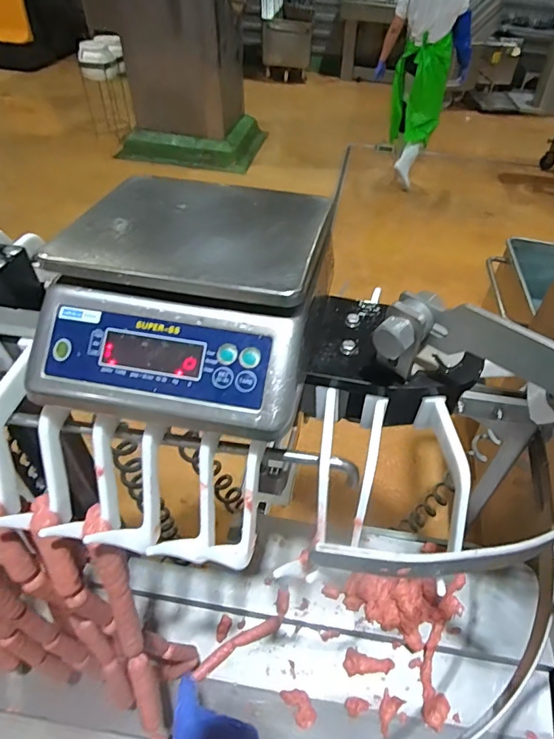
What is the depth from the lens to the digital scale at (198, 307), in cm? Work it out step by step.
Edge pixels: (40, 255), (311, 302)
Actual size across the line of sight: about 25.2 cm
Size in the image = sqrt((311 - 40)^2 + (302 - 255)^2) = 275 px
Focal length: about 460 px
Depth = focal length * actual size / size in the image = 460 * 25.2 / 275 = 42.2 cm
